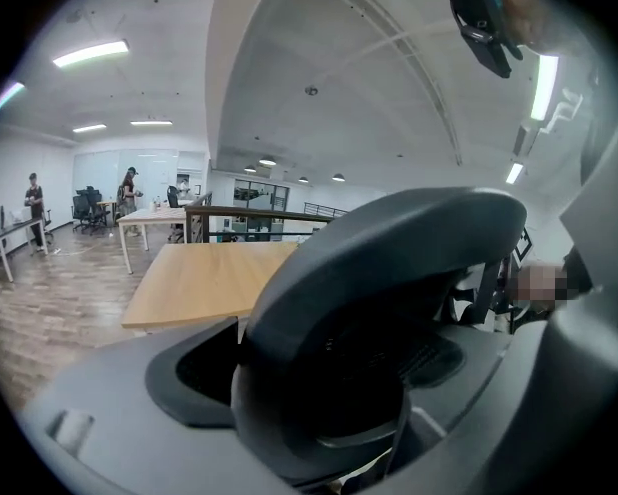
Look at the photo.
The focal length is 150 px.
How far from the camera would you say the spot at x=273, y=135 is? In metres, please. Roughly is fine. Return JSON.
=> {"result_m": 4.44}
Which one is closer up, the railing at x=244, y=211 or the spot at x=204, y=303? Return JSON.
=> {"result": "spot at x=204, y=303"}
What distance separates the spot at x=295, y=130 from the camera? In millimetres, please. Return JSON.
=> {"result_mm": 4052}
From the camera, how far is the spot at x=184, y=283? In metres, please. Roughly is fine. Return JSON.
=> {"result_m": 0.61}
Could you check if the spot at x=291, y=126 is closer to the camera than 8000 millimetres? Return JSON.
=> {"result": true}
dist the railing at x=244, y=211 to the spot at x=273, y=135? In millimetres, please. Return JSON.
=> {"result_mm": 4714}
